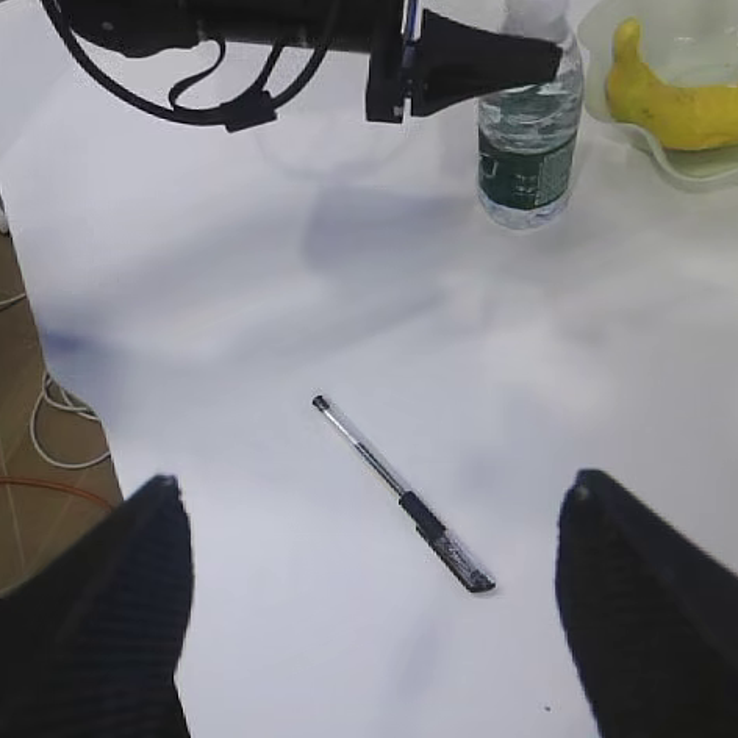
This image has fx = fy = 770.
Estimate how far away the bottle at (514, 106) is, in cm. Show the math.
True size ≈ 5.8 cm
Endpoints: (478, 104), (580, 112)
Size in the image = √((580 - 478)² + (112 - 104)²) = 102 px
Depth = focal length × true size / size in the image = 770 × 5.8 / 102 = 43.8 cm
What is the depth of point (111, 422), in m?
0.496
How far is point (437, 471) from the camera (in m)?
0.452
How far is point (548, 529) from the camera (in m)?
0.428
